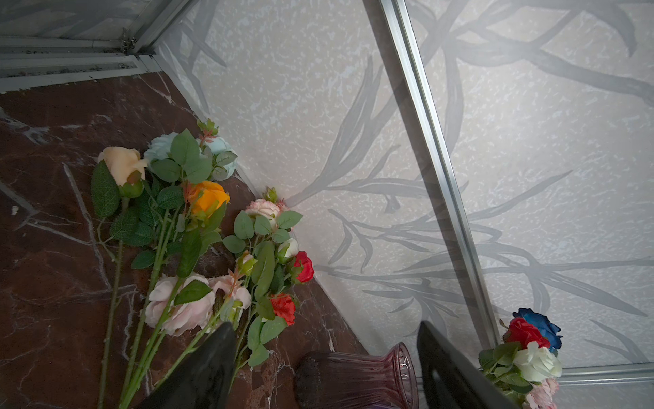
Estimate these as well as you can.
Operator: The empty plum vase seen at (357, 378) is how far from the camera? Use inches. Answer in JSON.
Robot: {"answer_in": 16.0}
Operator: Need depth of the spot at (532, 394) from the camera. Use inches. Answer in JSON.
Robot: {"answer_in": 16.6}
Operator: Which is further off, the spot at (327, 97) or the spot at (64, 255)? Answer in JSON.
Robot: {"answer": "spot at (327, 97)"}
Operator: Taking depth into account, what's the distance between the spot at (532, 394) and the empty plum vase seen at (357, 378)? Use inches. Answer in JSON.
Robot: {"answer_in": 13.0}
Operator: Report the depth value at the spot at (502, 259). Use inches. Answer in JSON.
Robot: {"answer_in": 21.7}
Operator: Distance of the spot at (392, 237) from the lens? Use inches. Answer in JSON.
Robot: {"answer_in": 22.6}
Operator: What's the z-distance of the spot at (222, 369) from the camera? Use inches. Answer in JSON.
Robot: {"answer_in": 3.3}
